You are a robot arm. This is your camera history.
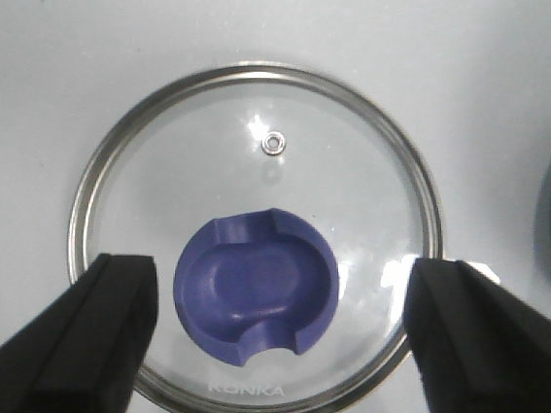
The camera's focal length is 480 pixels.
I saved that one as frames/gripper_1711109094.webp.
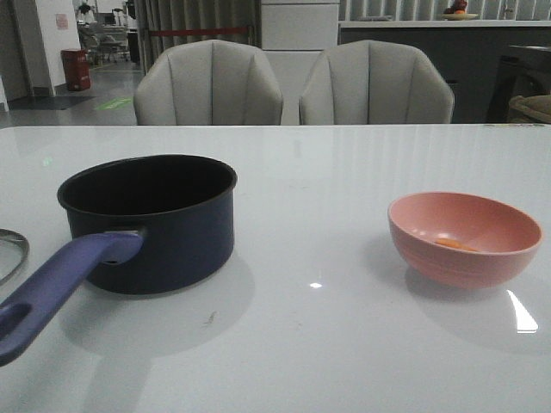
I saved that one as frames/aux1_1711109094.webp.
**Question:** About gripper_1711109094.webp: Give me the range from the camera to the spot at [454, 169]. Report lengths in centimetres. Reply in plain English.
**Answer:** The distance between the camera and the spot at [454, 169] comes out to 22.6 cm.

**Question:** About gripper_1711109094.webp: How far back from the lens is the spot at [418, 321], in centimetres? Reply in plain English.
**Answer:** The range from the camera to the spot at [418, 321] is 10.2 cm.

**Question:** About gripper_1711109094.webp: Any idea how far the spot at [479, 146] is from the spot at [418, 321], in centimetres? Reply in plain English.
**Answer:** Going straight from the spot at [479, 146] to the spot at [418, 321] covers 14.9 cm.

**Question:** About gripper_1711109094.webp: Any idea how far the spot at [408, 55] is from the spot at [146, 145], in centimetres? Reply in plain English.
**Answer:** Measured point to point, the spot at [408, 55] and the spot at [146, 145] are 12.8 cm apart.

